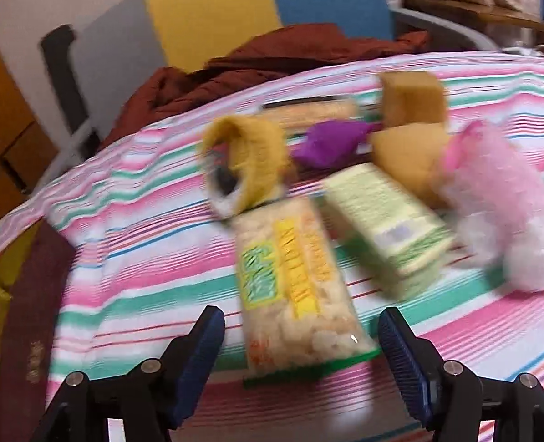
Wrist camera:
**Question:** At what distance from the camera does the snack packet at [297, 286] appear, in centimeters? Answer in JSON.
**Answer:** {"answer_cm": 11.6}

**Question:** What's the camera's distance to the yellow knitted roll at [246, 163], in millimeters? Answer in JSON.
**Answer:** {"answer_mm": 145}

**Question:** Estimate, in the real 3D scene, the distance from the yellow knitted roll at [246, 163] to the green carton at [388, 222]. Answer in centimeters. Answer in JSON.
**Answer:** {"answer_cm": 7.7}

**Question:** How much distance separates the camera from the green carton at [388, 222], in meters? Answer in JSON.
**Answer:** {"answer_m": 0.114}

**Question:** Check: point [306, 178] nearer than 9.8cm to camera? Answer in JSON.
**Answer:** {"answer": false}

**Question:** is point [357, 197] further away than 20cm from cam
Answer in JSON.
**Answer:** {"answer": false}

